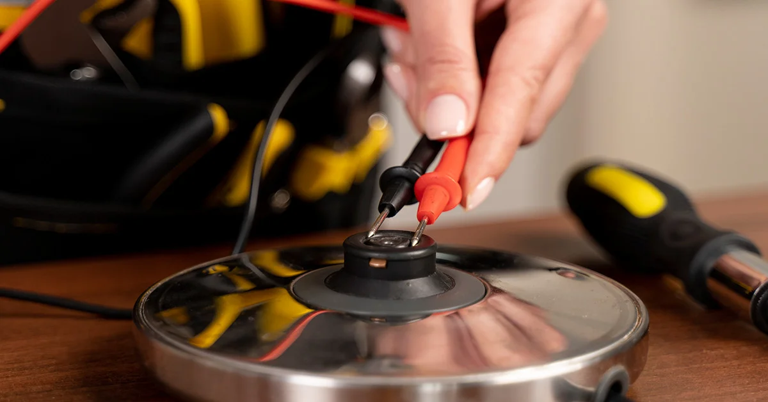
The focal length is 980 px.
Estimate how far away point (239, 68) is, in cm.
40.9
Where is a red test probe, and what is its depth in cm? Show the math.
Location: (441, 185)
Edge pixels: (411, 245), (465, 135)
Span in pixels = sqrt((465 - 411)^2 + (245 - 135)^2) = 123 px
Real span ≈ 3.7 cm
Depth = focal length * real span / span in pixels = 980 * 3.7 / 123 = 29.5 cm
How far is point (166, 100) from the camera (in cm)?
37.3
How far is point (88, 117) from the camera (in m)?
0.366
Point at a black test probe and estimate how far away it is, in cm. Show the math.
Location: (404, 180)
Edge pixels: (368, 236), (432, 140)
Span in pixels = sqrt((432 - 368)^2 + (236 - 140)^2) = 115 px
Real span ≈ 3.6 cm
Depth = focal length * real span / span in pixels = 980 * 3.6 / 115 = 30.7 cm
